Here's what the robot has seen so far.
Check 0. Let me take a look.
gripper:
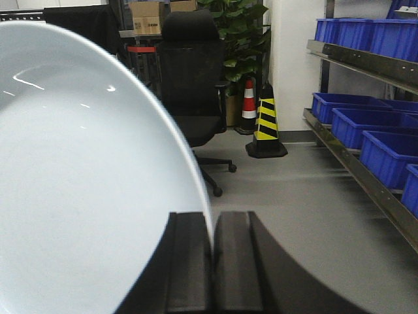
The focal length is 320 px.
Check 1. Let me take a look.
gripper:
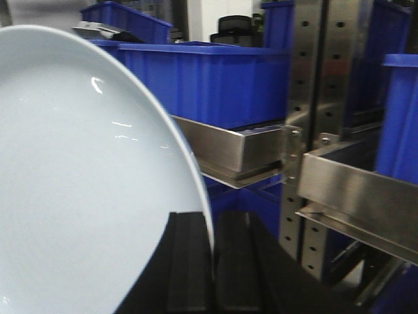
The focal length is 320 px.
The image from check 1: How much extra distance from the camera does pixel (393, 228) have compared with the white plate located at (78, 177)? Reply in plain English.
The depth of pixel (393, 228) exceeds that of the white plate located at (78, 177) by 25 cm.
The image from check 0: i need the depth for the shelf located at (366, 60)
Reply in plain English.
The distance between the lens and the shelf located at (366, 60) is 154 cm.
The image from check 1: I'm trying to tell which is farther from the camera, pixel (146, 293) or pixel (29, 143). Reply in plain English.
Ranking pixel (146, 293) and pixel (29, 143) by depth, the farther comes out as pixel (29, 143).
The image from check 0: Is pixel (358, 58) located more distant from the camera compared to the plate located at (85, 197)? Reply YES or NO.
YES
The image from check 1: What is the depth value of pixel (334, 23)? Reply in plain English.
The camera depth at pixel (334, 23) is 54 cm.
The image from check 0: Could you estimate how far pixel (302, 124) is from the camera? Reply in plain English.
The camera is separated from pixel (302, 124) by 285 cm.
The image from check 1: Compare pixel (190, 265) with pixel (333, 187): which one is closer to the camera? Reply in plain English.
Of pixel (190, 265) and pixel (333, 187), the camera is closer to pixel (190, 265).
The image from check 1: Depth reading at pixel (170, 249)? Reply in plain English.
From where the picture was taken, pixel (170, 249) is about 9 cm away.
